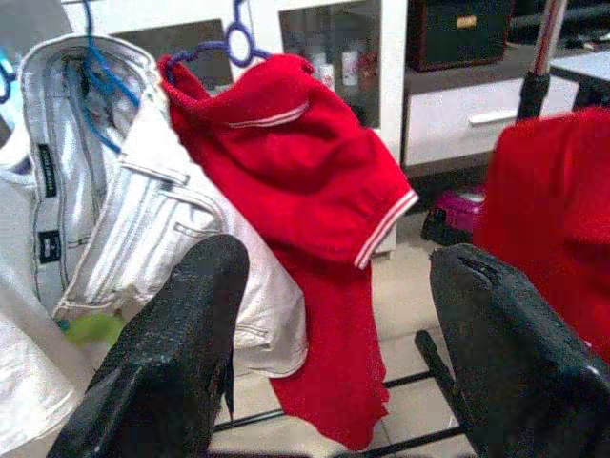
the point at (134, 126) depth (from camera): 0.317 metres.
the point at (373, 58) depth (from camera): 0.978 metres.
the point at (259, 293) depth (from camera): 0.422 metres.
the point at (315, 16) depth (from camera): 0.903 metres.
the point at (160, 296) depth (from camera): 0.071 metres.
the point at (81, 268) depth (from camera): 0.342 metres.
